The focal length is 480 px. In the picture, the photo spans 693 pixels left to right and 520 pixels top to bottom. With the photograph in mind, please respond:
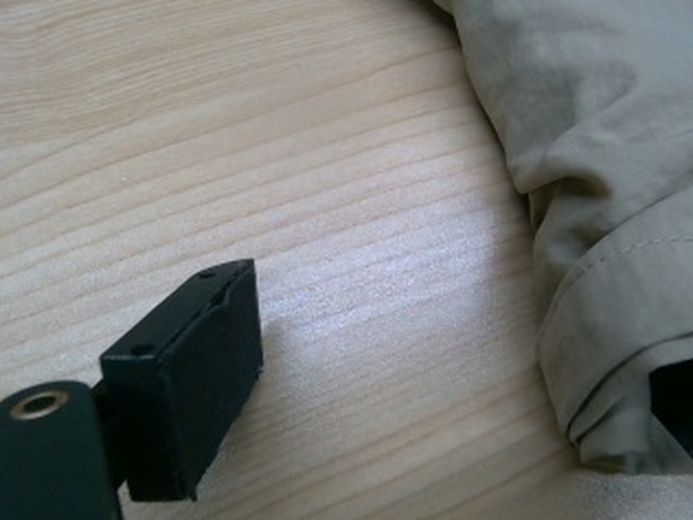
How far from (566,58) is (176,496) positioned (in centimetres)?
11.2

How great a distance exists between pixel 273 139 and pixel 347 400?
0.07 metres

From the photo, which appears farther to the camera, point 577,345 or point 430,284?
point 430,284

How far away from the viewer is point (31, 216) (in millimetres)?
125

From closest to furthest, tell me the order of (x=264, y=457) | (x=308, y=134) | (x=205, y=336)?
1. (x=205, y=336)
2. (x=264, y=457)
3. (x=308, y=134)

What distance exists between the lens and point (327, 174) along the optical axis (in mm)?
129

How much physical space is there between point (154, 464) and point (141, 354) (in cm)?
1.6

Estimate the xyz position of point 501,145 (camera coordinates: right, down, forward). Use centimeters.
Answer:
(4.4, -3.3, 13.2)

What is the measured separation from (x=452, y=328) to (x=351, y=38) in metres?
0.10

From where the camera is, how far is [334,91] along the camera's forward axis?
0.14 metres

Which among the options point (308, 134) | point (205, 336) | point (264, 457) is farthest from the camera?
point (308, 134)

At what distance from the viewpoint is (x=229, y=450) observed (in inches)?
3.84

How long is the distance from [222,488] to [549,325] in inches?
2.73

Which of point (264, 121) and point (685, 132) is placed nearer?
point (685, 132)

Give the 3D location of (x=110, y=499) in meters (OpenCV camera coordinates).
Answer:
(-0.023, 0.024, 0.050)

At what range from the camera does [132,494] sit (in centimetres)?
7.0

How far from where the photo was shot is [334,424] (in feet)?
0.32

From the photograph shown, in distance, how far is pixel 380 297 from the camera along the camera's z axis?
0.366 feet

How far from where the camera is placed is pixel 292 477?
95 mm

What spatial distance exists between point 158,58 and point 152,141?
1.31 inches

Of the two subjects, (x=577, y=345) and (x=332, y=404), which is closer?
(x=577, y=345)

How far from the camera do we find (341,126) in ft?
0.45

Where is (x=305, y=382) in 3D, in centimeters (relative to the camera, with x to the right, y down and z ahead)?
(-0.8, 2.6, 10.3)
